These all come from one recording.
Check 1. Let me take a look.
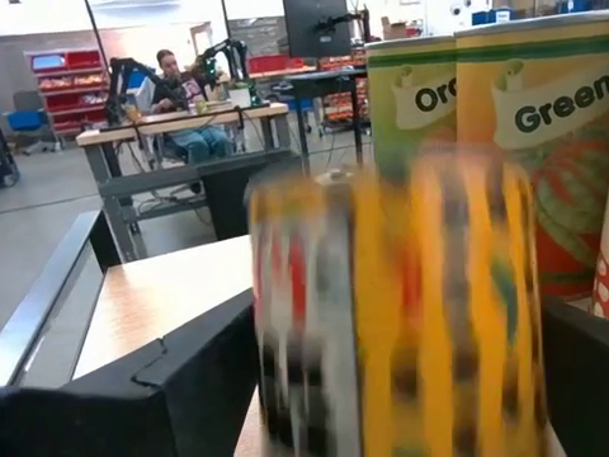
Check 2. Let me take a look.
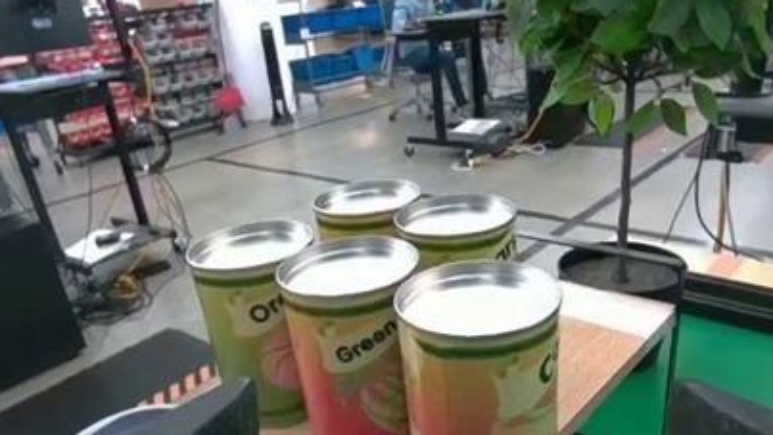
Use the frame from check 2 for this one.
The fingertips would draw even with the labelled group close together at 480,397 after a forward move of 11.0 cm.
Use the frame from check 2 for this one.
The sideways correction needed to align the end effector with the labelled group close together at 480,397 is 1.6 cm right.
